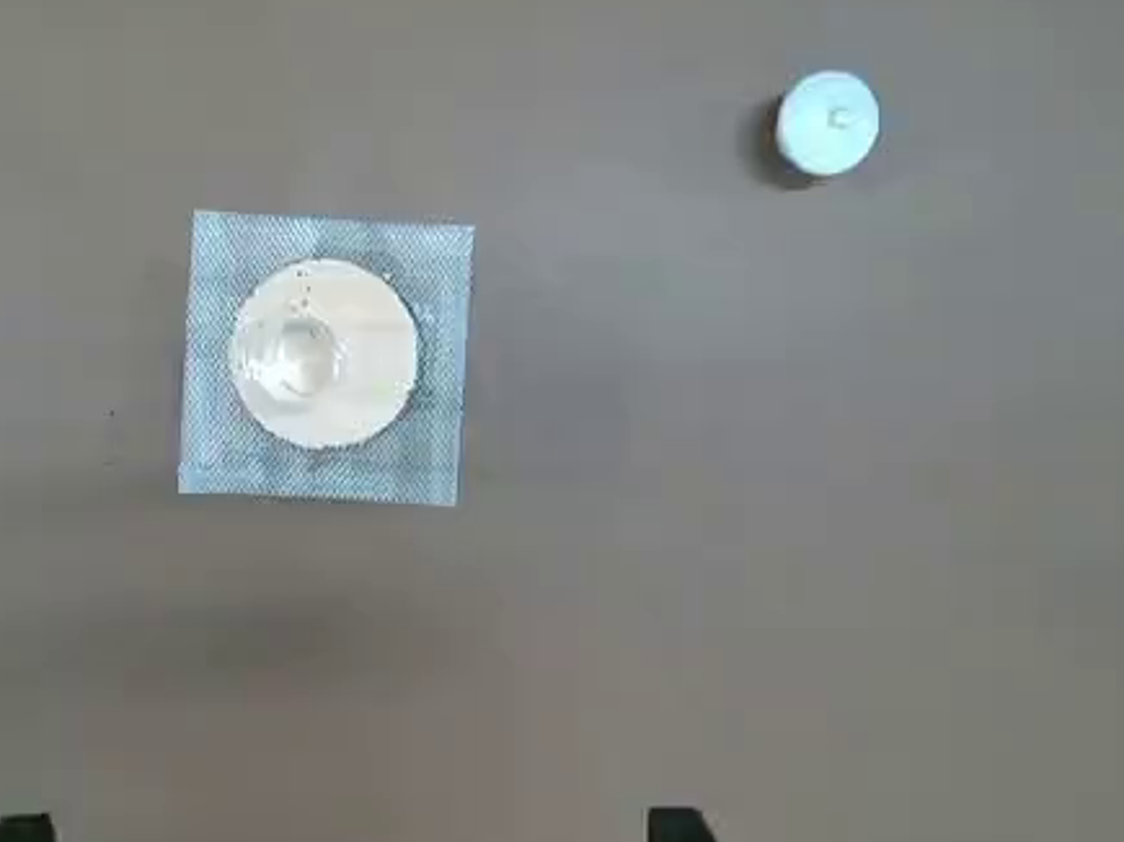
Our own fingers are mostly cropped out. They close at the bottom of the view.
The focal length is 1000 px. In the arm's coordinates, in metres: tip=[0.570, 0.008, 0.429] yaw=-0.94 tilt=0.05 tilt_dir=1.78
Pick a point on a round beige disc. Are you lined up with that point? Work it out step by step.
Round beige disc: at (324, 347)
Going straight down, the gripper lands at: (437, 490)
Error right in the image: about -0.046 m
Error up in the image: about 0.079 m
Image right, in the arm's axes = (cos(yaw), sin(yaw)) = (cos(-0.94), sin(-0.94)) = (0.590, -0.808)
Image up, in the arm's axes = (-sin(yaw), cos(yaw)) = (0.808, 0.590)
Move = error right * image right + error up * image up = -0.046 * (0.590, -0.808) + 0.079 * (0.808, 0.590) = (0.037, 0.084) m
Target = tip + move = (0.570, 0.008) + (0.037, 0.084) = (0.607, 0.092) m
Length of the move = sqrt(0.037^2 + 0.084^2) = 0.092 m
Lined up (within 0.02 m)? 0.092 >= 0.02, so no
